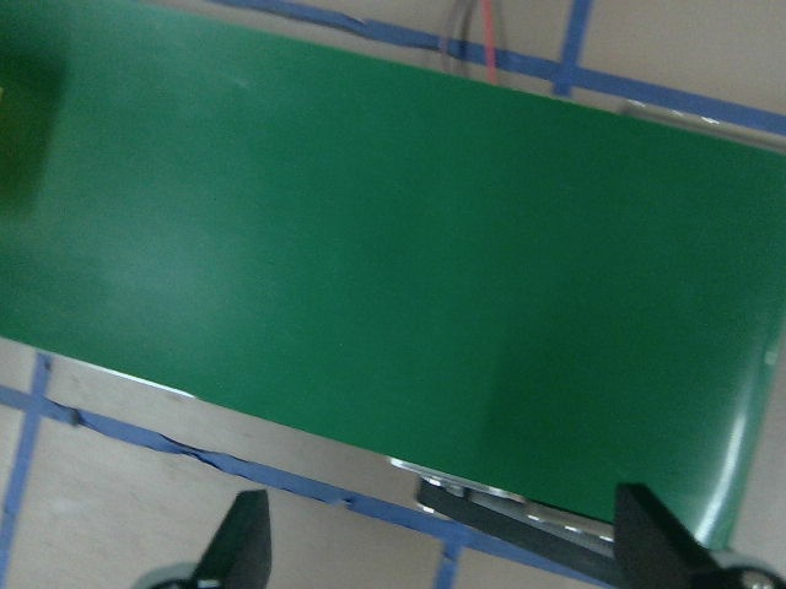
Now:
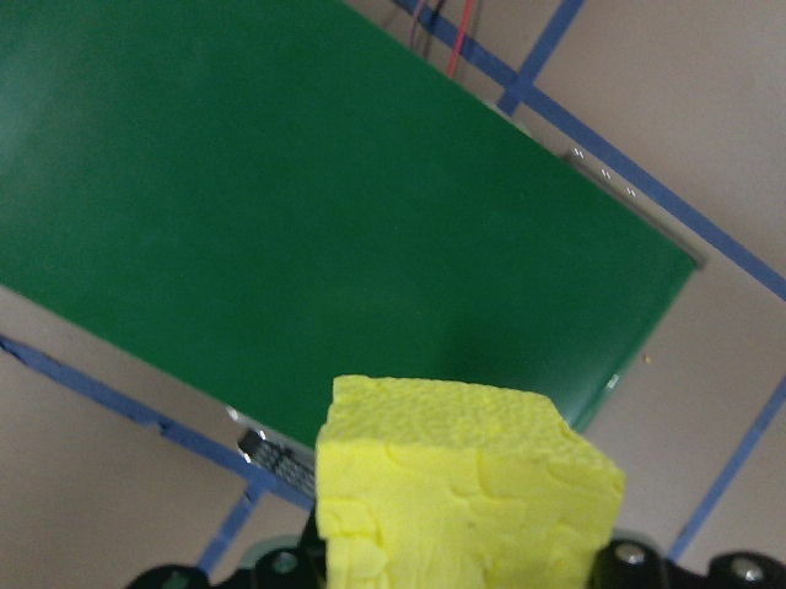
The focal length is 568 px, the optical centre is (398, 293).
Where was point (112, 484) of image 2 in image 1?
[320, 566]
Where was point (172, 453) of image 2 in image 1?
[363, 523]
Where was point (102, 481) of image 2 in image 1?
[311, 566]
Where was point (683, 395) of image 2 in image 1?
out of view
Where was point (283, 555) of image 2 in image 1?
on the gripper
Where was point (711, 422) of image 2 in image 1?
out of view
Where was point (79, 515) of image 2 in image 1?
out of view
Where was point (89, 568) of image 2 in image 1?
out of view
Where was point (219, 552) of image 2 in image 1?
out of view
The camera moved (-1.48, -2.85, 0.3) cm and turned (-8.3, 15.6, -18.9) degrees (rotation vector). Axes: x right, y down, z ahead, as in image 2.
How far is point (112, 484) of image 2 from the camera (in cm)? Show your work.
In image 1: (320, 566)
Lens distortion: small
With the camera's turn undone = (320, 566) rotated by (8.3, -15.6, 18.9) degrees = (86, 426)
Disparity in y = 426 − 484 = -58 px
Pixels from centre = 426 − 293 = 133 px
Depth = (focal length × move down − pixels from centre × move ahead) ÷ disparity = (568 × (-2.85) − 133 × 0.3) ÷ (-58) = (-1618.8 − 39.9) ÷ (-58) = -1658.7 ÷ (-58) = 28.6 cm
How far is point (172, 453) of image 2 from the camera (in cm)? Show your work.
In image 1: (363, 523)
Lens distortion: small
With the camera's turn undone = (363, 523) rotated by (8.3, -15.6, 18.9) degrees = (146, 396)
Disparity in y = 396 − 453 = -57 px
Pixels from centre = 396 − 293 = 103 px
Depth = (focal length × move down − pixels from centre × move ahead) ÷ disparity = (568 × (-2.85) − 103 × 0.3) ÷ (-57) = (-1618.8 − 30.9) ÷ (-57) = -1649.7 ÷ (-57) = 28.9 cm
